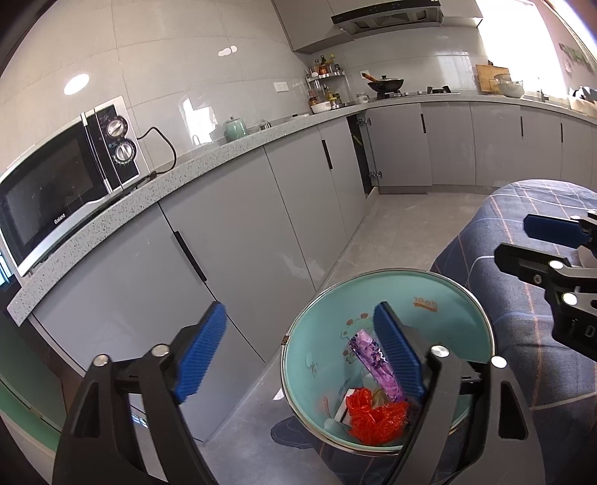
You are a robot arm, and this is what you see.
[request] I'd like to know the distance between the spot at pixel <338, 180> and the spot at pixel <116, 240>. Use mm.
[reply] 1021 mm
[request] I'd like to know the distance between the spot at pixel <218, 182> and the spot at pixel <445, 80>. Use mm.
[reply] 2165 mm
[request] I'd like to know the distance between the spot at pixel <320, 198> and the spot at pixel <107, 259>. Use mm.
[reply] 853 mm
